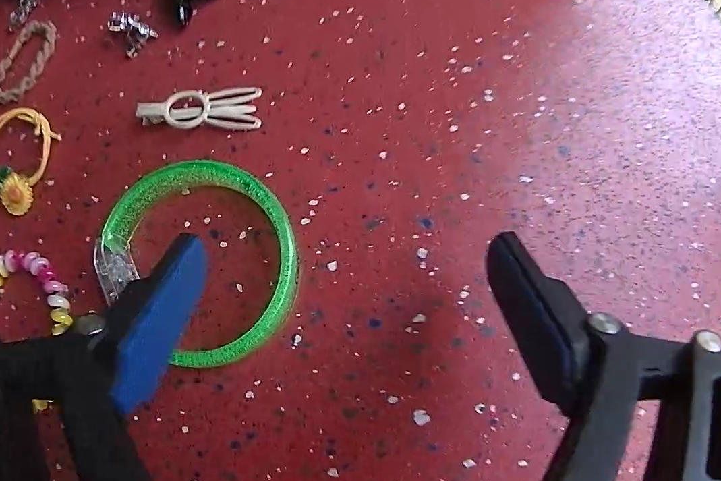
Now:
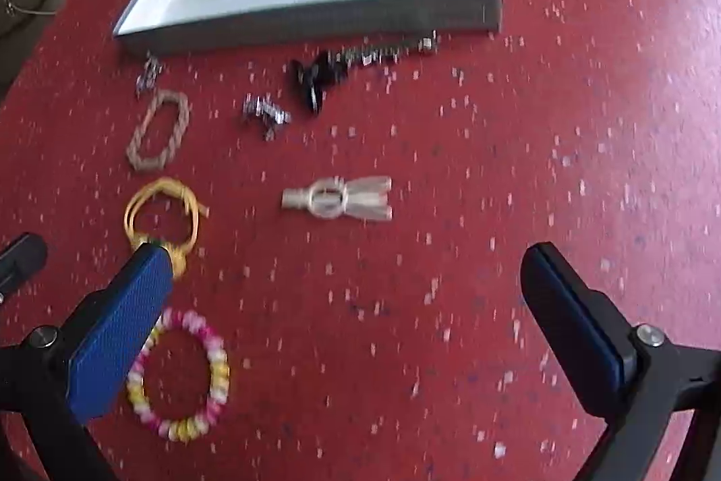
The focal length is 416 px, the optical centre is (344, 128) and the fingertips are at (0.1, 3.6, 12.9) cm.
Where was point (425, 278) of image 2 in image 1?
[302, 197]
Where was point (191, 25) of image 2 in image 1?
out of view
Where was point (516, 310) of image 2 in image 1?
[420, 232]
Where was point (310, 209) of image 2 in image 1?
[166, 121]
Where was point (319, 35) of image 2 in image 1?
out of view
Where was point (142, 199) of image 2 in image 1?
out of view
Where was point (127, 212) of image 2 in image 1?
out of view
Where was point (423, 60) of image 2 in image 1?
out of view
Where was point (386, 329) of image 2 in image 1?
[255, 261]
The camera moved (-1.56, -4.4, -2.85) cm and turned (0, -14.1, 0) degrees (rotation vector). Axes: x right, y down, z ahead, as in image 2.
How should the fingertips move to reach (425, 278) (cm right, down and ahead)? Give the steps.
In image 1: (302, 197)
Lens distortion: too large to triangulate
Depth ≈ 18.0 cm
Right of the camera ≈ 3.7 cm
Down from the camera ≈ 6.9 cm
Offset = (right, down, depth) - fingertips = (3.7, 6.9, 18.0) - (0.1, 3.6, 12.9) = (3.6, 3.3, 5.1) cm
If I closed now, would that point be between the fingertips? no
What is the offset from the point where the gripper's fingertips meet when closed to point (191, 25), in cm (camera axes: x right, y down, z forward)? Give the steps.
In image 1: out of view, so can't triangulate
Depth ≈ 27.3 cm
Right of the camera ≈ -10.8 cm
Down from the camera ≈ -7.3 cm
Offset = (right, down, depth) - fingertips = (-10.8, -7.3, 27.3) - (0.1, 3.6, 12.9) = (-10.9, -10.9, 14.4) cm
If I closed now, would that point be between the fingertips? no
